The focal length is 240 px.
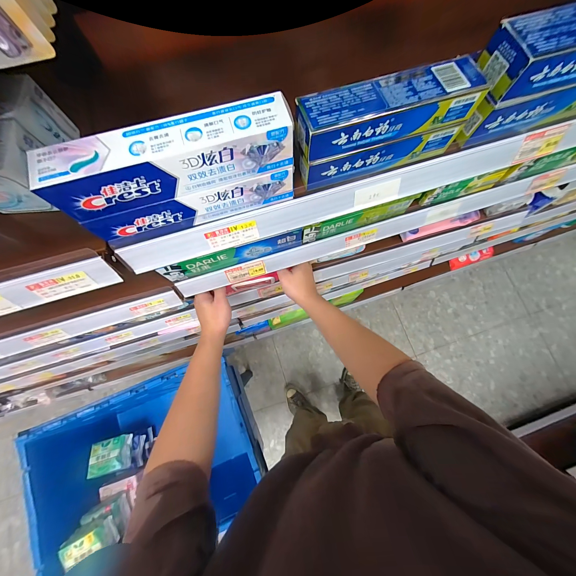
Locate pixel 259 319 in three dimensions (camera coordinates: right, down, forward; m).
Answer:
(-0.131, 0.146, 1.122)

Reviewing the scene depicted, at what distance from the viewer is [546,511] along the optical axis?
189 millimetres

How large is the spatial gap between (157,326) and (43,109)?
47.4 cm

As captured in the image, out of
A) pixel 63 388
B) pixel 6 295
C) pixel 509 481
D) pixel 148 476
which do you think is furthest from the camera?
pixel 63 388

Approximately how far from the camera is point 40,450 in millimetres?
707

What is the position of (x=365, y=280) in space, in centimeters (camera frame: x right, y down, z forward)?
(35.1, -3.4, 111.4)

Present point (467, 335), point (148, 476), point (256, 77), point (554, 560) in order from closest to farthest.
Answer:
point (554, 560), point (148, 476), point (256, 77), point (467, 335)

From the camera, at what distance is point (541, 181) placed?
1.663ft

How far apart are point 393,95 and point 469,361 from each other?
1854 millimetres

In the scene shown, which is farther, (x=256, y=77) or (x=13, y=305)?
(x=256, y=77)

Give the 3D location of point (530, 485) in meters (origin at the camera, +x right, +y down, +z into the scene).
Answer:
(0.208, 0.170, 0.210)

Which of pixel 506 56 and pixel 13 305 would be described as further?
pixel 13 305

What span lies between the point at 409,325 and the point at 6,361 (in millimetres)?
1844

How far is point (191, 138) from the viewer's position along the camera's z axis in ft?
0.648

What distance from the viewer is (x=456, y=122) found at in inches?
10.40

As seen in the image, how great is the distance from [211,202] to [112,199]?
0.281 ft

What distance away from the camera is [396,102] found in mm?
226

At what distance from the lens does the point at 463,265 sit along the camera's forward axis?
152.8cm

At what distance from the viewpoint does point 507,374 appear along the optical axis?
5.132 ft

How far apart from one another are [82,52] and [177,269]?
295 mm

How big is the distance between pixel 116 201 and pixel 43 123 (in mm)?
163

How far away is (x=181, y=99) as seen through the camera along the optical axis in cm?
48.3
